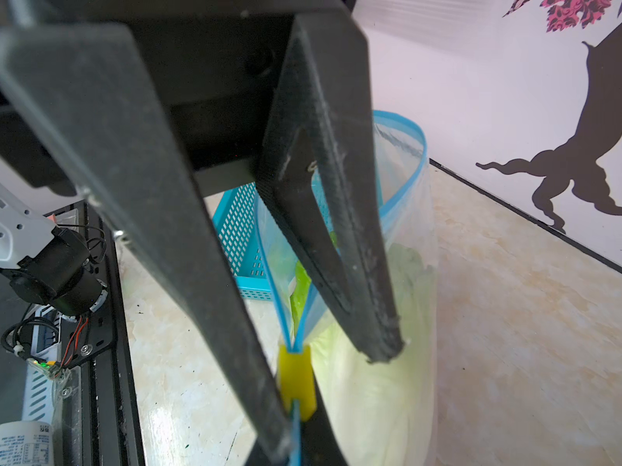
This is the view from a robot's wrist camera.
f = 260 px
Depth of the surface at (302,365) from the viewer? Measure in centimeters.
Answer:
8.7 cm.
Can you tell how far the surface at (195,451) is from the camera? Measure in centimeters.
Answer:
30.7 cm.
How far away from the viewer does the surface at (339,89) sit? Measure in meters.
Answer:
0.061 m.
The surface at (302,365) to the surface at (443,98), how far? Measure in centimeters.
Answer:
68.1 cm.
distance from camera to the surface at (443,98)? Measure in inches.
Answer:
23.7 in.
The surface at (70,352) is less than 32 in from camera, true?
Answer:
Yes.
